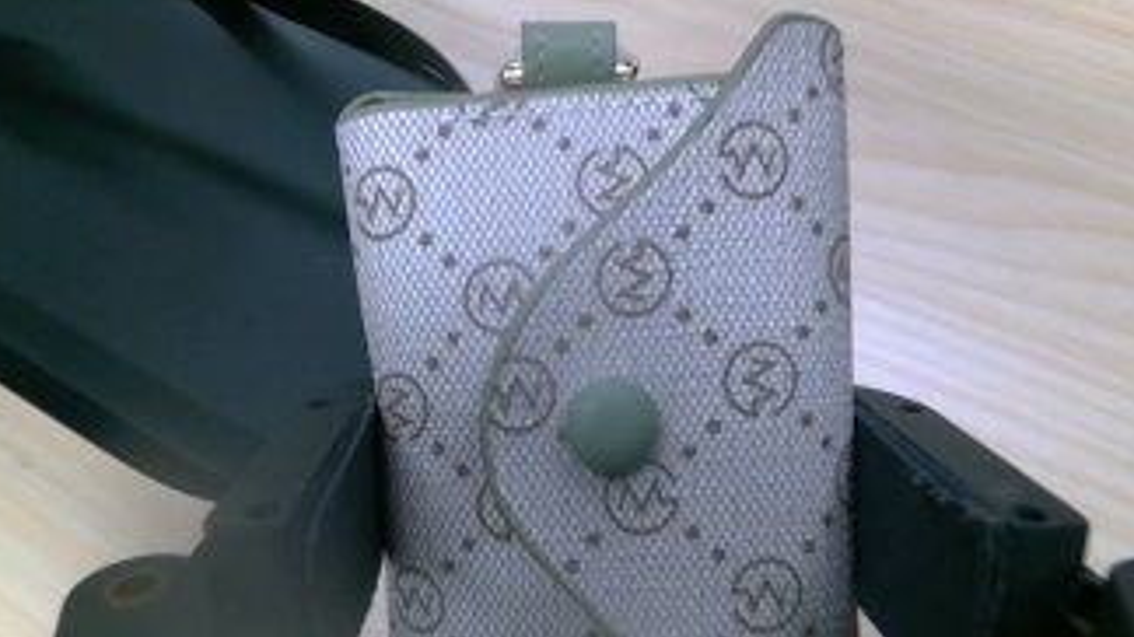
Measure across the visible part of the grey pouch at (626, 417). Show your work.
Actual size ≈ 5.2 cm
Opposite edges: (385, 426), (850, 410)
Size in pixels = √((850 − 385)² + (426 − 410)²) = 465 px
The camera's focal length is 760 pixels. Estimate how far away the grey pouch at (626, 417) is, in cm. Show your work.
Depth = focal length × actual size / size in pixels = 760 × 5.2 / 465 = 8.5 cm
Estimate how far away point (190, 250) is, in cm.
25.3
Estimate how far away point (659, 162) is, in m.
0.08
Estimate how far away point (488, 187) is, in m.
0.08
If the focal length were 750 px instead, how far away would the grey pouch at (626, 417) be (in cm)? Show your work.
Depth = focal length × actual size / size in pixels = 750 × 5.2 / 465 = 8.4 cm
